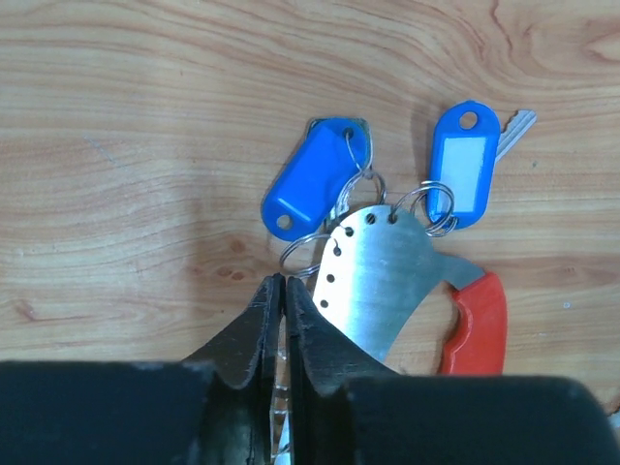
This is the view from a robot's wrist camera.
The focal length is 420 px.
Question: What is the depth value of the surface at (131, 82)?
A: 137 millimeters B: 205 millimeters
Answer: A: 137 millimeters

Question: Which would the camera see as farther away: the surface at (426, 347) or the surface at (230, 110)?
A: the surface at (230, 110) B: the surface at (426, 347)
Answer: B: the surface at (426, 347)

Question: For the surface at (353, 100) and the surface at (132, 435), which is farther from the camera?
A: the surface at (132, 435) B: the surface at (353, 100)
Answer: B: the surface at (353, 100)

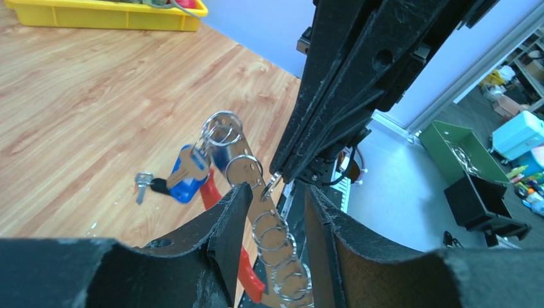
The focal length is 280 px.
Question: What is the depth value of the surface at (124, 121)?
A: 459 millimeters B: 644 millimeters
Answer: A: 459 millimeters

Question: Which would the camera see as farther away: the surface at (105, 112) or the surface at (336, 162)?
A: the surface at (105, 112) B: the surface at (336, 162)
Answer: B: the surface at (336, 162)

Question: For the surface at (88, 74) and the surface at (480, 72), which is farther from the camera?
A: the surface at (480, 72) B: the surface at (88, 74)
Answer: A: the surface at (480, 72)

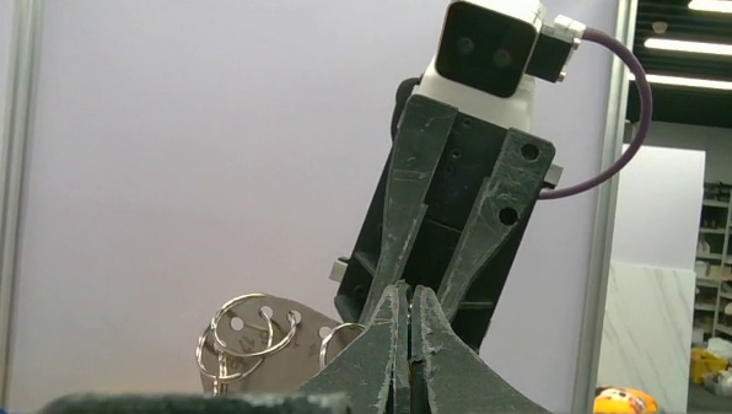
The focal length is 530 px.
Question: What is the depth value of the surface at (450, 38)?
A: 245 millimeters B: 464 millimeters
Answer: A: 245 millimeters

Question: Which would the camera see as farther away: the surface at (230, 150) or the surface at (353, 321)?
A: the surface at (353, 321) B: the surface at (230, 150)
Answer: B: the surface at (230, 150)

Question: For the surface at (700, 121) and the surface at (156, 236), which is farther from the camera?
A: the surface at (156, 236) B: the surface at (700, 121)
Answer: B: the surface at (700, 121)

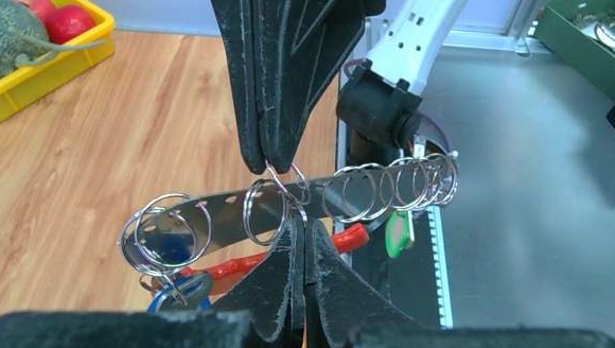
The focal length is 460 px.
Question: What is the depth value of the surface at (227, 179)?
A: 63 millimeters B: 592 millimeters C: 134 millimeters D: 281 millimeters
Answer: B: 592 millimeters

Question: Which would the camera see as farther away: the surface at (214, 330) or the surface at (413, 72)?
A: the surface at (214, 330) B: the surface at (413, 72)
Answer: B: the surface at (413, 72)

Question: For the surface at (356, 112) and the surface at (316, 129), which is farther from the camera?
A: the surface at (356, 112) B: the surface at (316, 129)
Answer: B: the surface at (316, 129)

